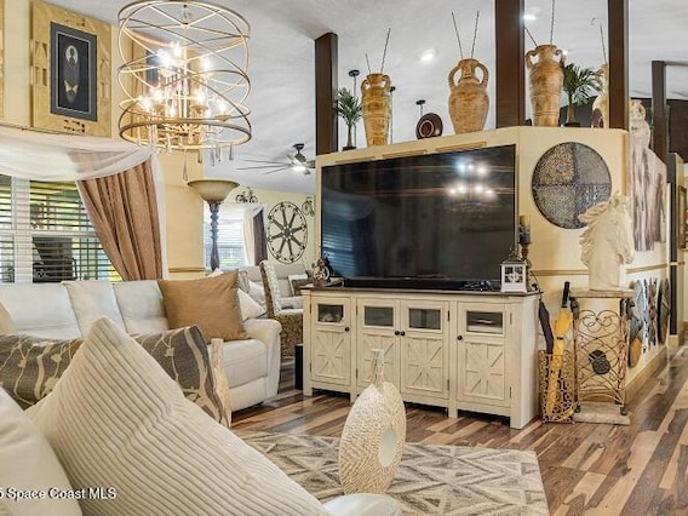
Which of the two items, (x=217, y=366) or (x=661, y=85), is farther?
(x=661, y=85)

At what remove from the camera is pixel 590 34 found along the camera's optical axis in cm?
563

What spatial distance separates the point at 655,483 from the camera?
271 centimetres

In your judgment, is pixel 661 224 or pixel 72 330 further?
pixel 661 224

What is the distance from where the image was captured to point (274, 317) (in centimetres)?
599

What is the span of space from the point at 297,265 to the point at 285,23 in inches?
185

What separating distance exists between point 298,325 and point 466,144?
112 inches

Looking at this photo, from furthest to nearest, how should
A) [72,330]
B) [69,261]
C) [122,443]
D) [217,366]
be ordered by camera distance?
[69,261] > [72,330] > [217,366] > [122,443]

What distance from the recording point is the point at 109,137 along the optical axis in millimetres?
4481

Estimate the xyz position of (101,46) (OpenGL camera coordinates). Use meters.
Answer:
(-1.96, 1.71, -4.41)

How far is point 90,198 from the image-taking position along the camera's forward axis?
14.1 ft

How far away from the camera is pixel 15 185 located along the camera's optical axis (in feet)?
13.4

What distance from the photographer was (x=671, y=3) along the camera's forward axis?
4.82 meters

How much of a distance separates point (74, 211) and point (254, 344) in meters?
1.87

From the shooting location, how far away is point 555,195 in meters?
4.07

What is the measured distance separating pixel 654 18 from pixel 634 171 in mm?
1836

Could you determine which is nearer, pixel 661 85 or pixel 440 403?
pixel 440 403

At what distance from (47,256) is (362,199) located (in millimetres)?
2556

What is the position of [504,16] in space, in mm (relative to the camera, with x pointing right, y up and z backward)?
(1212, 1825, -4118)

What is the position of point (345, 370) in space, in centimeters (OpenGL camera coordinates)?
(1, -90, -438)

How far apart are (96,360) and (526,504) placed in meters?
2.34

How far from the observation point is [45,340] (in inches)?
42.3

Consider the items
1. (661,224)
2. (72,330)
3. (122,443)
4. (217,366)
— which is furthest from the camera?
(661,224)
